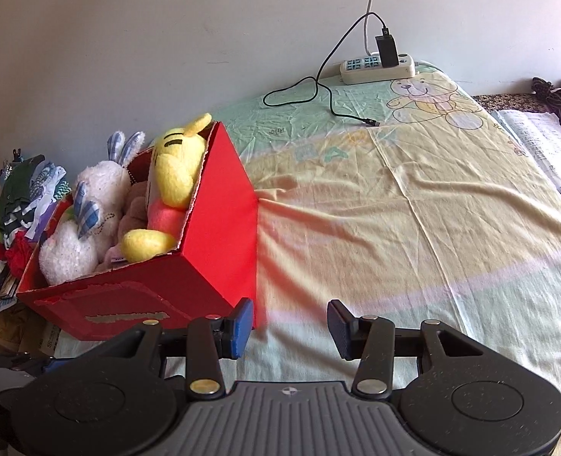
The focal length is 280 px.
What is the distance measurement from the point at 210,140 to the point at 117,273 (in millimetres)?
156

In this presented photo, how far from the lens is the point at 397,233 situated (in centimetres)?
28.5

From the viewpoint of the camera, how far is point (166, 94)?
653 mm

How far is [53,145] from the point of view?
0.722 m

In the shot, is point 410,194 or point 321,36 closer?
point 410,194

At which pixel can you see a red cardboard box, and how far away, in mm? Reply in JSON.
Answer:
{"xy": [221, 215], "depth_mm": 256}

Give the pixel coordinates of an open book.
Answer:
(542,150)

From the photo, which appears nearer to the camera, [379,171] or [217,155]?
[217,155]

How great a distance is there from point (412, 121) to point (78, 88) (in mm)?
855

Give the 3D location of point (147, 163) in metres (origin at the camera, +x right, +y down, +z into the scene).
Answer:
(-0.173, -0.084, 0.335)

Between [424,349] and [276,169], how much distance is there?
38.0 centimetres

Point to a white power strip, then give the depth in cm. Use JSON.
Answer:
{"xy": [378, 66], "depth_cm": 51.8}

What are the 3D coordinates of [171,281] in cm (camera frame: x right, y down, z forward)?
(-8.1, 3.9, 19.9)

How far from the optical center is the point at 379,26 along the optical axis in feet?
1.704

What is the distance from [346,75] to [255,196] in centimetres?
38.0

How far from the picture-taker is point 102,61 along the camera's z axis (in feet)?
1.816

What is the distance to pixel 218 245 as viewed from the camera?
0.235 meters

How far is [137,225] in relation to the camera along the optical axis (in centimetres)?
26.6

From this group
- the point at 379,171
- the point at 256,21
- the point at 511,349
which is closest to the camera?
the point at 511,349

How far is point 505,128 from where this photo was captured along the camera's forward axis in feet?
1.586
